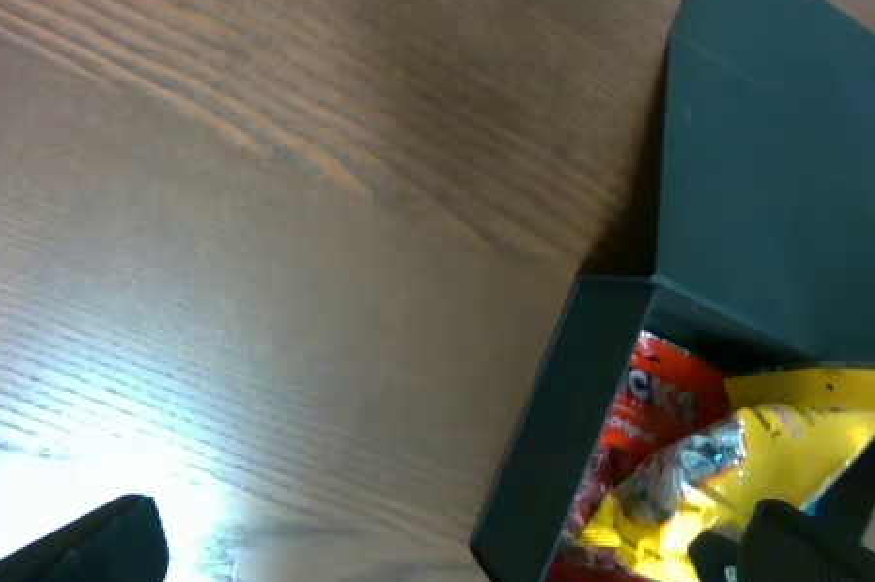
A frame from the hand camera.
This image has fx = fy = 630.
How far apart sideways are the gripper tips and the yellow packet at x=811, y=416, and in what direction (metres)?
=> 0.185 m to the right.
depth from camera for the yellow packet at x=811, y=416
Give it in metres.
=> 0.317 m.
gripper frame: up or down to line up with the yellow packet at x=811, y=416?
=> Down.
